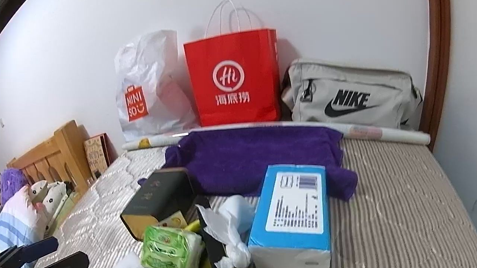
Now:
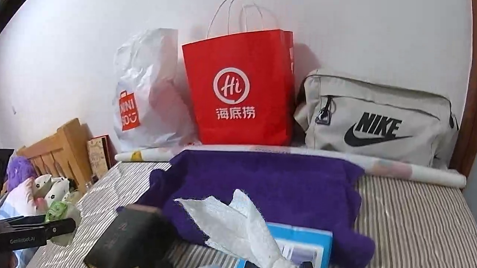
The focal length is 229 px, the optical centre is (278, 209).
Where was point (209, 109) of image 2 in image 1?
[209, 97]
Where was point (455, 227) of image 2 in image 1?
[423, 171]
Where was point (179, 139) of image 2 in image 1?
[183, 125]
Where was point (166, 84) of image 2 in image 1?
[169, 79]
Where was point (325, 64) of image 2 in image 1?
[303, 54]
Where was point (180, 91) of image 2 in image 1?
[180, 85]
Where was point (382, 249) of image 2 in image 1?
[364, 185]
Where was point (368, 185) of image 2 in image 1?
[348, 145]
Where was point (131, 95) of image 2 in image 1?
[139, 89]
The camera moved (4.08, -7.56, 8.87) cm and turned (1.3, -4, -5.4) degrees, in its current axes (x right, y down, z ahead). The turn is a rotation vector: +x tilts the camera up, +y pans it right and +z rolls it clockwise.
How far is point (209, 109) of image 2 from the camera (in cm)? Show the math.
Match in image 1: (209, 97)
Lens distortion: too large to triangulate
Depth ≈ 48.3 cm
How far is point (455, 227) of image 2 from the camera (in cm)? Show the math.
Match in image 1: (423, 171)
Lens distortion: too large to triangulate
Depth ≈ 31.4 cm
